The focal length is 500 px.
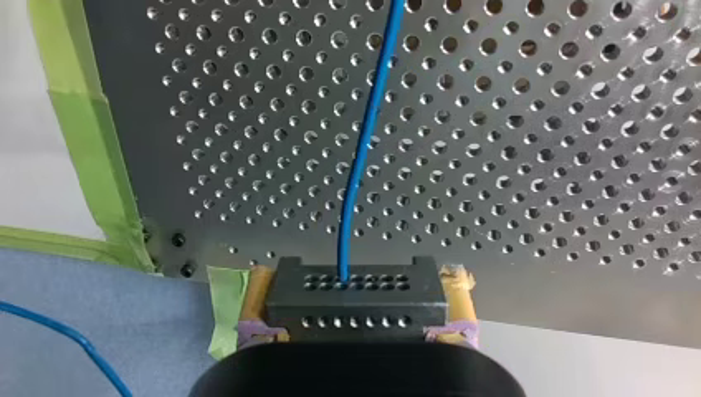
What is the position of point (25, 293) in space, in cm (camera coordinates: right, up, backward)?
(-30.2, -7.5, -46.2)

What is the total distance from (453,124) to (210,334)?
0.295 m

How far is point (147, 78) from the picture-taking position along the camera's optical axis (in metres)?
0.310

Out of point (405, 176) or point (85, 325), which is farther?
point (85, 325)

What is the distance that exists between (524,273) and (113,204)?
30.2 centimetres

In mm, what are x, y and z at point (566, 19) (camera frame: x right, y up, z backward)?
(104, 95, -244)

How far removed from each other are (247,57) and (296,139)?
0.057 m

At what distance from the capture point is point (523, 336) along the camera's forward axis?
14.73 inches

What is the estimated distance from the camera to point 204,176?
348mm

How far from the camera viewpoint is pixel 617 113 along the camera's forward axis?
26.6 centimetres

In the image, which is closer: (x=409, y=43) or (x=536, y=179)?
(x=409, y=43)

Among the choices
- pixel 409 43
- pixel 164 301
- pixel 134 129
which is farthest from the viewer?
pixel 164 301

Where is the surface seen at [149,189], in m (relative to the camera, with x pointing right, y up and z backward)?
(-0.146, 0.017, -0.360)

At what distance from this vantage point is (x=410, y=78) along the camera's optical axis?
280mm

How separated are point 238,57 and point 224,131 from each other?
5.4 cm

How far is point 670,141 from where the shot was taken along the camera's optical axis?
0.879 ft

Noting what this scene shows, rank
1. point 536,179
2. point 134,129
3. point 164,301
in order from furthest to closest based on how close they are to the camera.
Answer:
point 164,301
point 134,129
point 536,179

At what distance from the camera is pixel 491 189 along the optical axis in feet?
1.004

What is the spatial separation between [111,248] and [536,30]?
1.150 feet

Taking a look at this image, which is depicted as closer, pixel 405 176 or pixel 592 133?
pixel 592 133

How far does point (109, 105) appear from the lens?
32.7 centimetres

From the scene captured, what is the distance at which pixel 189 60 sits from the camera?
297 mm

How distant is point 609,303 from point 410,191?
0.156 metres
